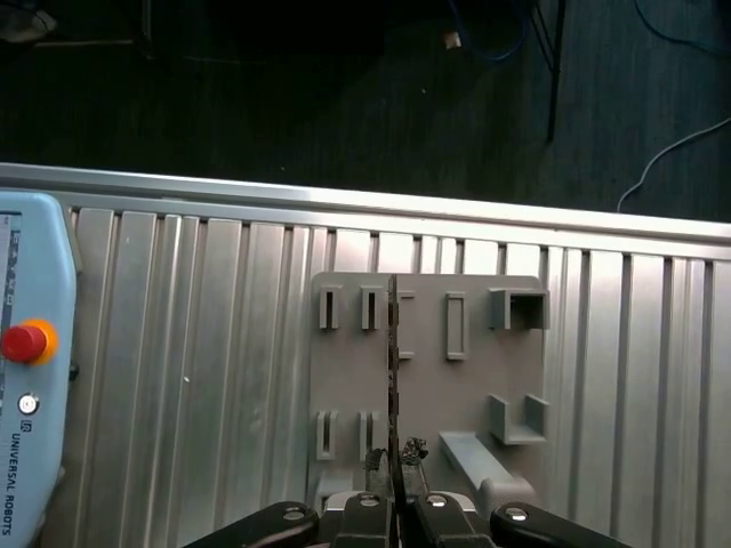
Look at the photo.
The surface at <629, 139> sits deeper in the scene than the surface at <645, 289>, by 33 inches.
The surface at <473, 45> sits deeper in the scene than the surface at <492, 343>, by 33 inches.
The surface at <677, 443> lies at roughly 16 inches from the camera.
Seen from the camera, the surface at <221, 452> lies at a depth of 16 inches.
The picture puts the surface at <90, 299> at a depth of 16 inches.
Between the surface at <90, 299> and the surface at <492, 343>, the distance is 14 inches.
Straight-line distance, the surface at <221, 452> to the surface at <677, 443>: 16 inches.
